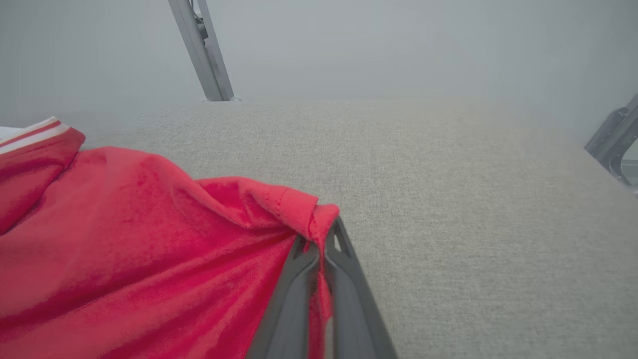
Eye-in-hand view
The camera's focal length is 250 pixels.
[request] depth of point (329,136)
[reply] 26.1 cm
[request] Is it point (440,302) or point (61,56) that's farther from the camera?
[reply] point (61,56)
[request] Depth of point (331,92) from the viewer?
[reply] 60.5 cm
[request] I'm trying to figure out if point (517,323) or point (285,72) is closer to the camera. Which?
[reply] point (517,323)
[request] Quick one: depth of point (387,40)?
[reply] 51.0 cm
[request] I need the actual distance from point (331,92) to point (517,323), not the on-screen one.
[reply] 58.4 cm
